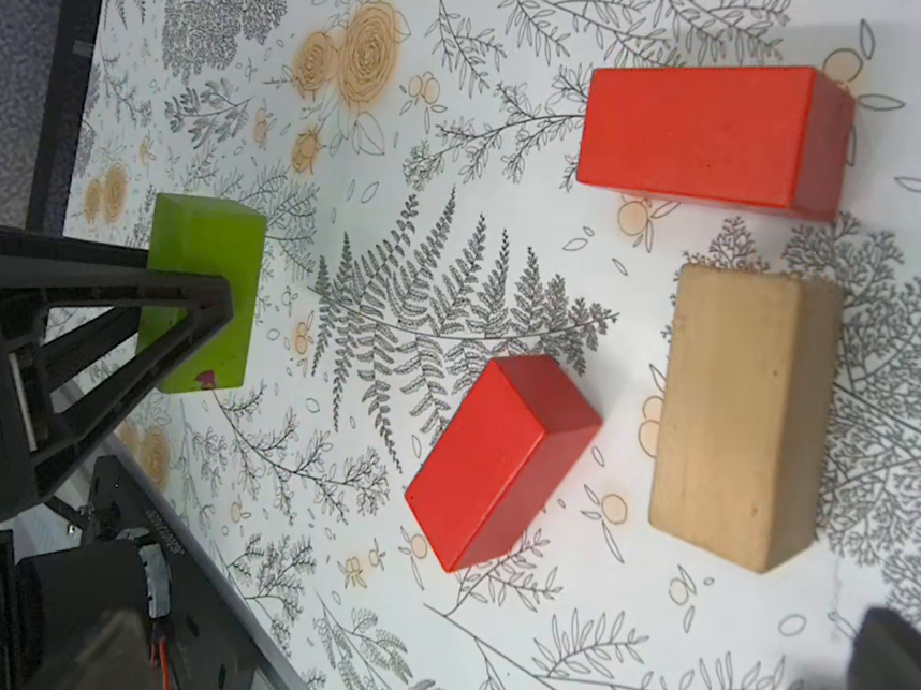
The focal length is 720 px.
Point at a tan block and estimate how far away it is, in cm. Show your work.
Location: (754, 325)
Endpoints: (664, 409), (826, 430)
Size in the image = sqrt((826 - 664)^2 + (430 - 409)^2) = 163 px
Real size: about 3.6 cm
Depth = focal length * real size / size in the image = 720 * 3.6 / 163 = 15.9 cm
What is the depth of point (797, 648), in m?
0.17
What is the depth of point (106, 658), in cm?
8.6
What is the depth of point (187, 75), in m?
0.43
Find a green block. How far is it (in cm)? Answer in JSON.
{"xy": [203, 236], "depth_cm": 24.1}
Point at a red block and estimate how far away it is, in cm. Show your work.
Location: (525, 424)
Endpoints: (433, 551), (562, 370)
Size in the image = sqrt((562 - 433)^2 + (551 - 370)^2) = 222 px
Real size: about 6.5 cm
Depth = focal length * real size / size in the image = 720 * 6.5 / 222 = 21.1 cm
